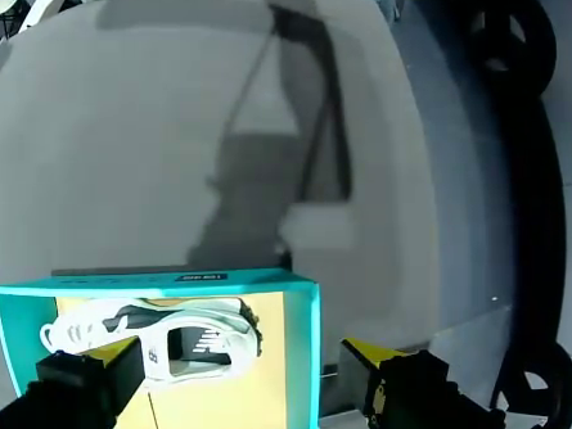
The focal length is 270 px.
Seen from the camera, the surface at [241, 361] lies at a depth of 25.6 centimeters.
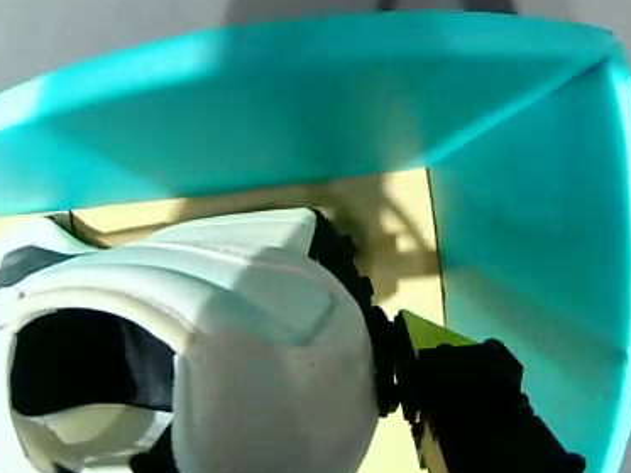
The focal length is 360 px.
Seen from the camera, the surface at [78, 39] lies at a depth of 17.8 centimeters.
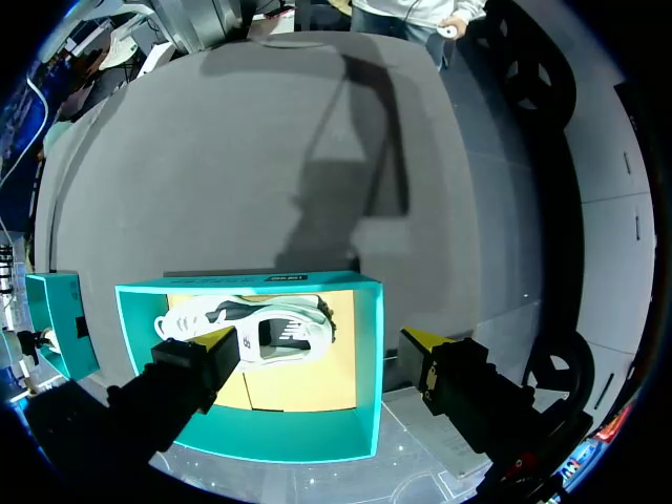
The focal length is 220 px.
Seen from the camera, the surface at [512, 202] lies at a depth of 111.5 centimeters.
